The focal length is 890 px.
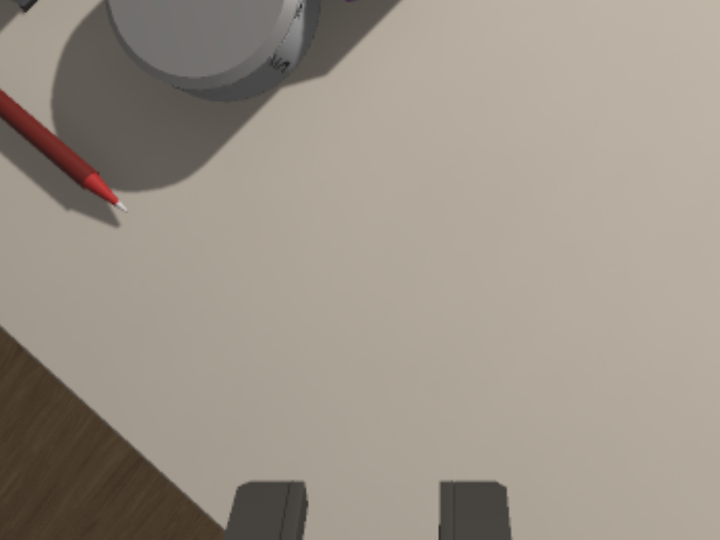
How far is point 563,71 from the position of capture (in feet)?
1.201

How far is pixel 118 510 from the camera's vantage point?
4.440 ft

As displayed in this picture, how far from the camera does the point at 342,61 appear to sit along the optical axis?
39.0cm

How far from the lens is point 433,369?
0.380m

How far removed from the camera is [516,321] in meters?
0.371

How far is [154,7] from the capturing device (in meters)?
0.374

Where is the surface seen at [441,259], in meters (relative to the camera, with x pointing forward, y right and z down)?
(0.379, 0.035, -0.004)

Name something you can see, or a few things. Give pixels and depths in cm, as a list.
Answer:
- pen (13, 114): 42.0 cm

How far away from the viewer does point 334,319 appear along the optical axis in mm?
391

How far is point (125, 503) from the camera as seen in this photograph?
1.351 m

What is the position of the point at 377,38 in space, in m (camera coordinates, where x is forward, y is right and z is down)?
(0.386, 0.008, -0.098)
